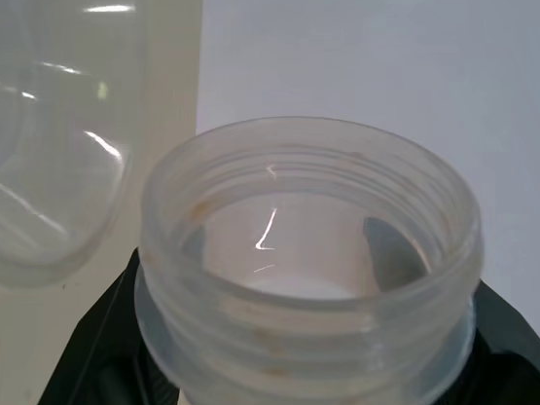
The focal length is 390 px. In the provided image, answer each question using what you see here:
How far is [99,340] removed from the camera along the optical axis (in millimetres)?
63

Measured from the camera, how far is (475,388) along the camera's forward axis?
0.229ft

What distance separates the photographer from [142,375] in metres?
0.064

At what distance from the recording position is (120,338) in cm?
6.4
